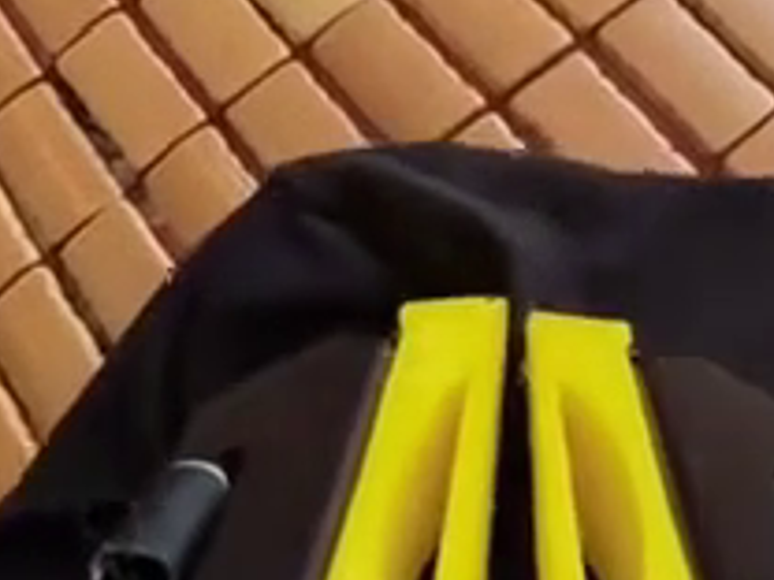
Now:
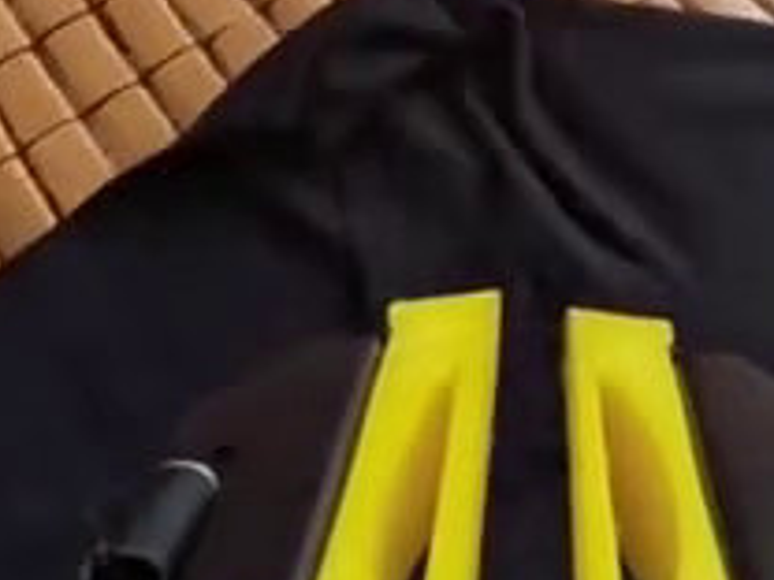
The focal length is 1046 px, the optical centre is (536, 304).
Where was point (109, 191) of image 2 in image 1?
out of view
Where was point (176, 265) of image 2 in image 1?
out of view
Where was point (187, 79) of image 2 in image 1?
[35, 325]
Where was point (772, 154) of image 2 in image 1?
out of view
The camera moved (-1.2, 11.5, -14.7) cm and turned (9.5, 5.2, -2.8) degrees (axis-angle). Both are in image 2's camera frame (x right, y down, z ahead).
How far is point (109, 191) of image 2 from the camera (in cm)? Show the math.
Same point in image 1: out of view, so can't triangulate
Depth by eye ≈ 32.8 cm
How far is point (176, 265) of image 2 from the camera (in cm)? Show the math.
Same point in image 1: out of view, so can't triangulate
Depth by eye ≈ 31.7 cm
